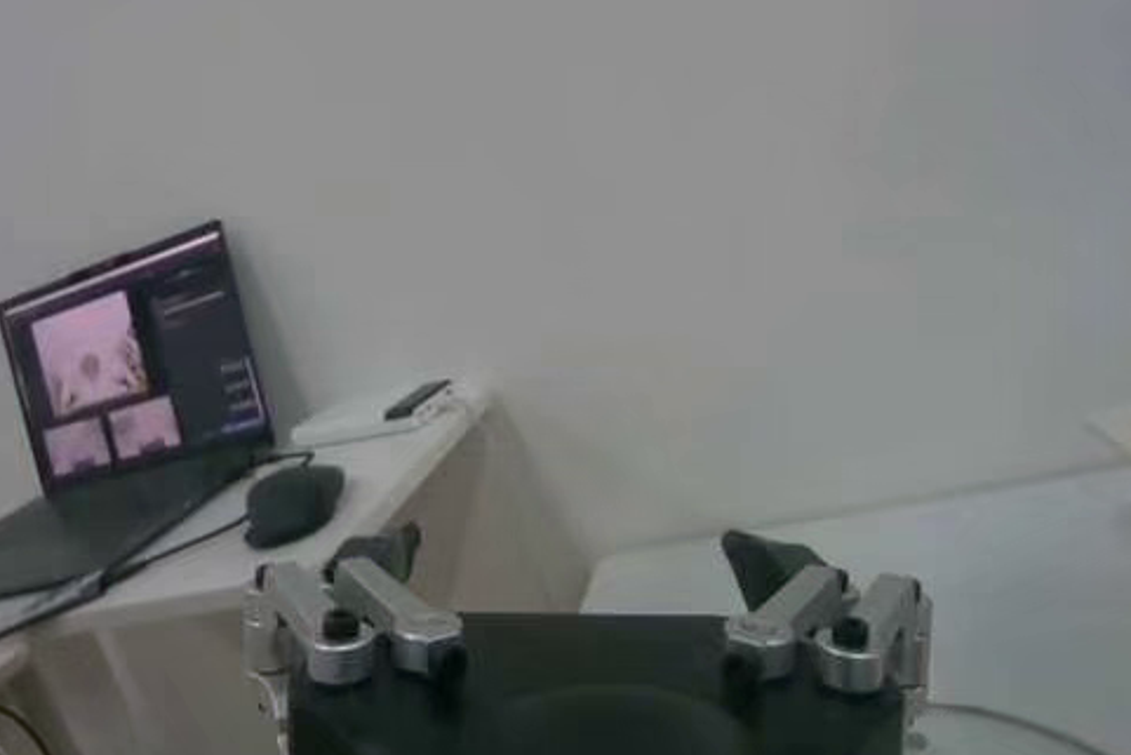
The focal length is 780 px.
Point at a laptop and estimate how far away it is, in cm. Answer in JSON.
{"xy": [118, 401], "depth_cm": 90.5}
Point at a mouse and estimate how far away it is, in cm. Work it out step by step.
Position in the image: (292, 497)
Edges: (248, 517), (338, 490)
Span in the image = √((338 - 248)² + (517 - 490)²) = 94 px
True span ≈ 6.6 cm
Depth = focal length × true span / span in the image = 780 × 6.6 / 94 = 54.8 cm
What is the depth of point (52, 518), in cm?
82.2
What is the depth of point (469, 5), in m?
0.718
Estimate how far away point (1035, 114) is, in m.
0.617
